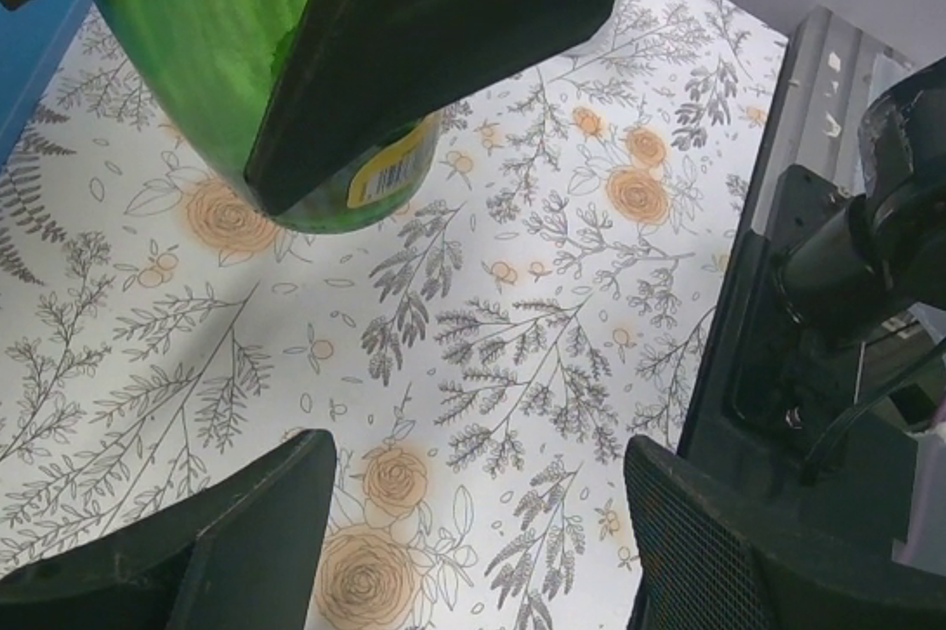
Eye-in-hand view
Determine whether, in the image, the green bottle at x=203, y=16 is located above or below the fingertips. above
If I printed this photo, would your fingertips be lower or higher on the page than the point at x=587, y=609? higher
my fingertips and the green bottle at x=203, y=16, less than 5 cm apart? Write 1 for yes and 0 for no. 0
